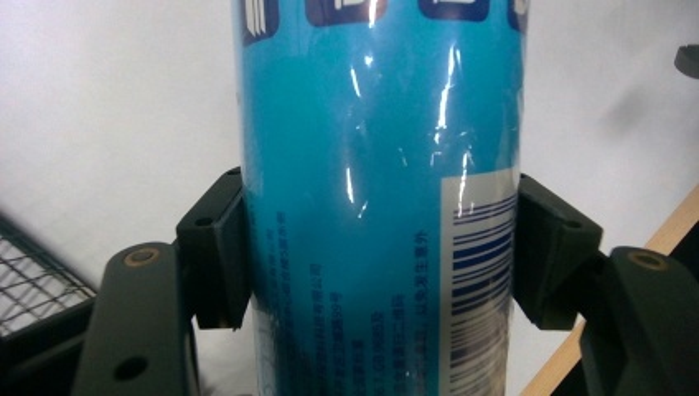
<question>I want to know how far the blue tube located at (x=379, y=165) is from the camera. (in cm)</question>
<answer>6.3</answer>
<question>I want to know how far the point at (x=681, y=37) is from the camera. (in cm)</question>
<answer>20.0</answer>
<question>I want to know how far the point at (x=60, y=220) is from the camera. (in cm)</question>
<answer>17.9</answer>
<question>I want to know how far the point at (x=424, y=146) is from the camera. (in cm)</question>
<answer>6.3</answer>
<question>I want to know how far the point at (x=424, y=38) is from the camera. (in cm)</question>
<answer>5.9</answer>
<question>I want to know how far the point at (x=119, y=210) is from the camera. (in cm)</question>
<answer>18.1</answer>
